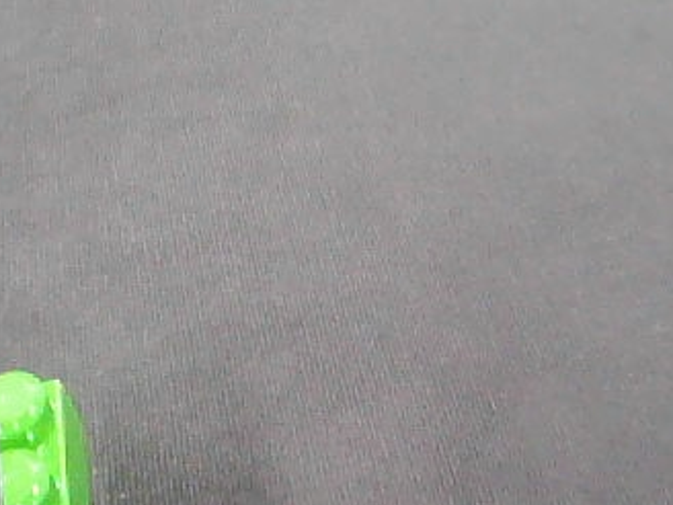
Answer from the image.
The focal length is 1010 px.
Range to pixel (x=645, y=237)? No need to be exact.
Roughly 0.47 meters from the viewpoint.
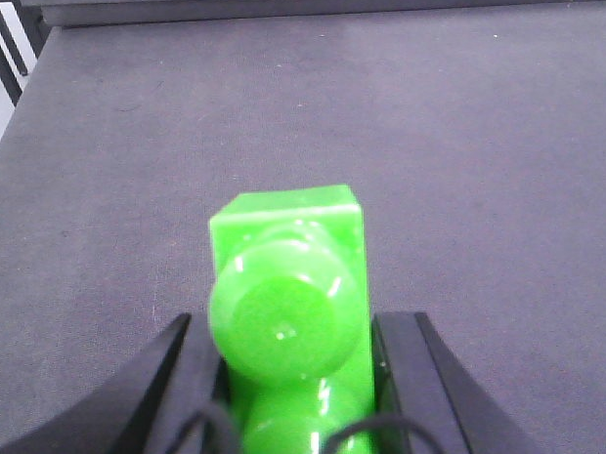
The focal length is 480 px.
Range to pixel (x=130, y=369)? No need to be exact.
Roughly 0.09 meters from the viewpoint.
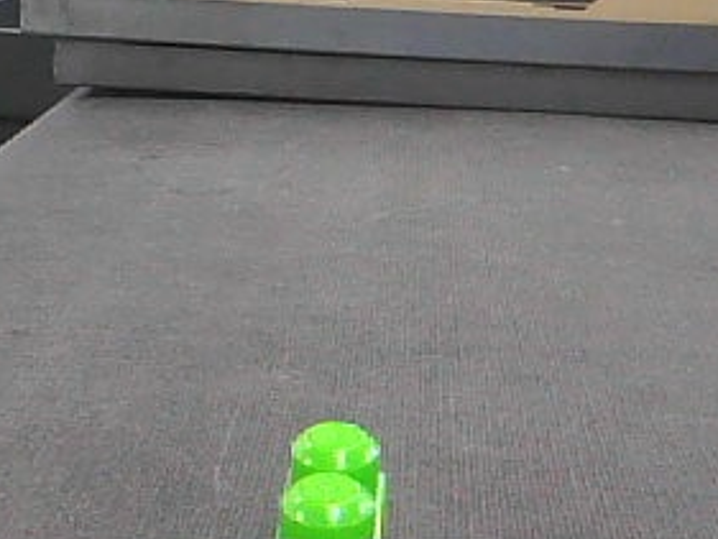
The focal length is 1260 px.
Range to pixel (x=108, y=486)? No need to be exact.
Roughly 0.44 meters from the viewpoint.
